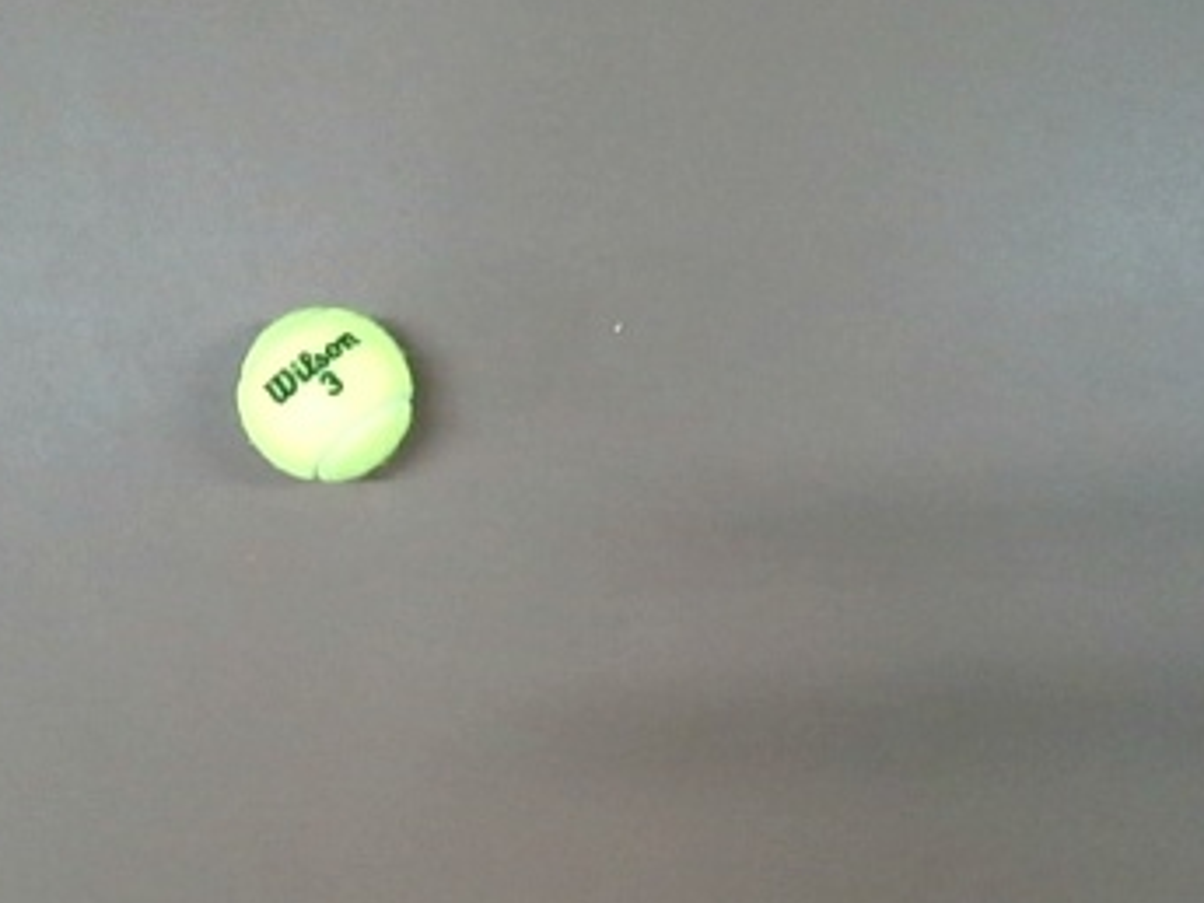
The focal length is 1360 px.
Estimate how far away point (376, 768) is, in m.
0.60
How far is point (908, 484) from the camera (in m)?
0.58
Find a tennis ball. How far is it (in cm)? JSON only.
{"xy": [323, 400], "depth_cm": 51.2}
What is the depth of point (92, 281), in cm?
56.8
